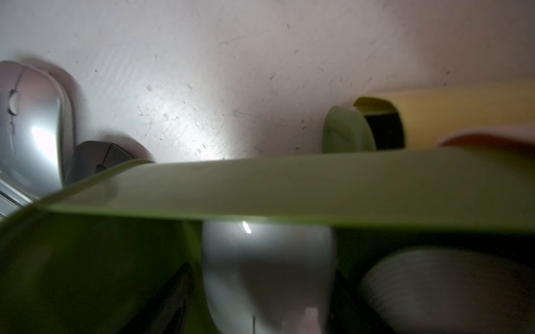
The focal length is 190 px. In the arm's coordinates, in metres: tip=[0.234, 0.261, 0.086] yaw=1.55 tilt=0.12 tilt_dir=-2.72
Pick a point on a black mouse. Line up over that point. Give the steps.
Black mouse: at (98, 159)
Where the gripper would land: (264, 195)
Error right in the image ≈ -0.128 m
Error up in the image ≈ 0.033 m
Image right, in the arm's axes = (cos(yaw), sin(yaw)) = (cos(1.55), sin(1.55)) = (0.021, 1.000)
Image up, in the arm's axes = (-sin(yaw), cos(yaw)) = (-1.000, 0.021)
Move = error right × image right + error up × image up = -0.128 × (0.021, 1.000) + 0.033 × (-1.000, 0.021) = (-0.036, -0.127) m
Target = tip + move = (0.234, 0.261) + (-0.036, -0.127) = (0.198, 0.134) m
Length of the move = √((-0.036)² + (-0.127)²) = 0.132 m
Lined up already (within 0.02 m)? 0.132 ≥ 0.02, so no
